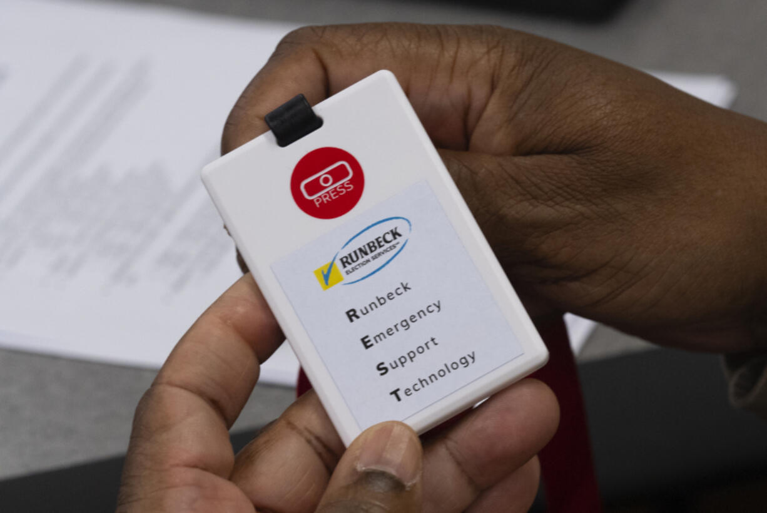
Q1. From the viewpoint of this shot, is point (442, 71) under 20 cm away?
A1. No.

